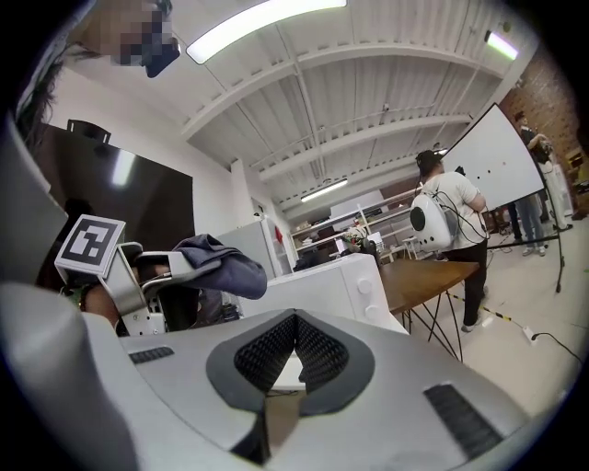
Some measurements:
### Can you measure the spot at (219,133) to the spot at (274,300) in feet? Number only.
7.0

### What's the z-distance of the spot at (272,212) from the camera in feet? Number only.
8.6

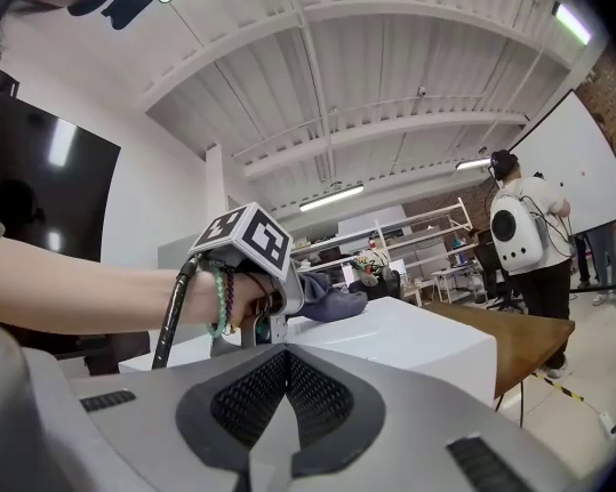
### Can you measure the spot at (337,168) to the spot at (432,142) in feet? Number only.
6.1

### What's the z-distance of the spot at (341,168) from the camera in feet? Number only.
9.8

